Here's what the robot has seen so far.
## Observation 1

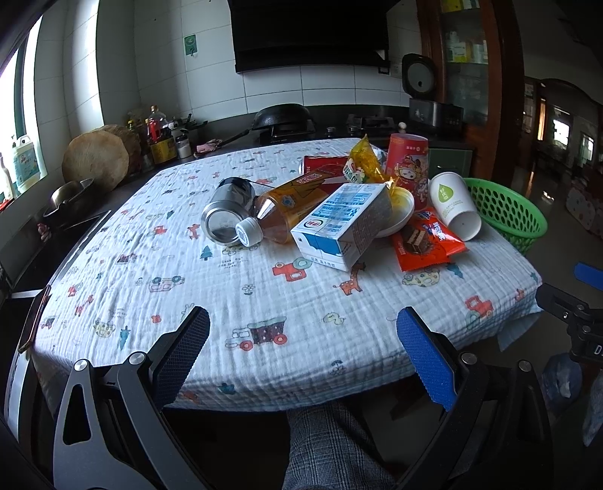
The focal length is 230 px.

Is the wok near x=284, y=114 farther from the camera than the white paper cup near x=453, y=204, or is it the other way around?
The wok.
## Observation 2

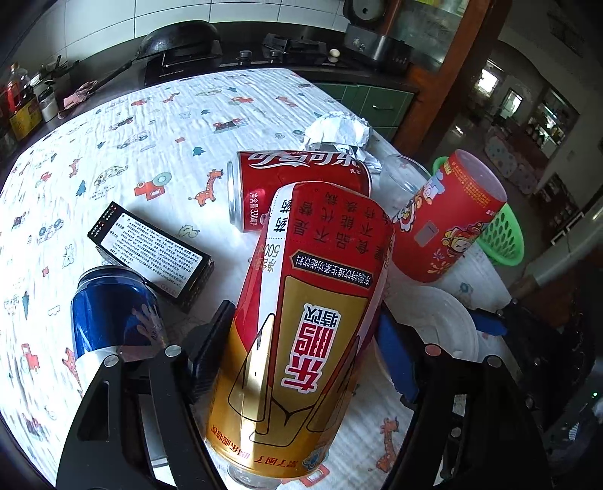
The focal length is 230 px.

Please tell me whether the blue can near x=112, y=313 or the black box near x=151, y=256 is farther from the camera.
The black box.
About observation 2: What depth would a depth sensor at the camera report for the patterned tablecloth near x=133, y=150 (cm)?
23.0 cm.
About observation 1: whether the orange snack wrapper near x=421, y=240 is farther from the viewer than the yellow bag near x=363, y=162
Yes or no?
No.
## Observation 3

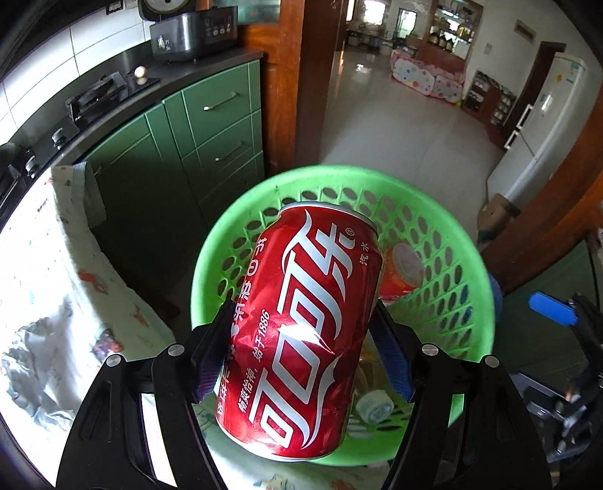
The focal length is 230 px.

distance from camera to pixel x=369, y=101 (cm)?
204.5 cm.
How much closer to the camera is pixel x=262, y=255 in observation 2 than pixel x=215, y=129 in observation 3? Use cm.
56.5 cm.
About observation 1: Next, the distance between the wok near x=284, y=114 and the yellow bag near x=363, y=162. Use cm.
83.9 cm.
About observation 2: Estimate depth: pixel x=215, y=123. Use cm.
28.3 cm.
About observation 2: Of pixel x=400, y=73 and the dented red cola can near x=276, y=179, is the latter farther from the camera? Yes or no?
No.
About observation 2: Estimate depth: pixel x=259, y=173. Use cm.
15.1 cm.
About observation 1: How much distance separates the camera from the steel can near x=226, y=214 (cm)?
26.3 cm.
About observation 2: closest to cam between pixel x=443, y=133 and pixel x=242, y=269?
Pixel x=242, y=269.
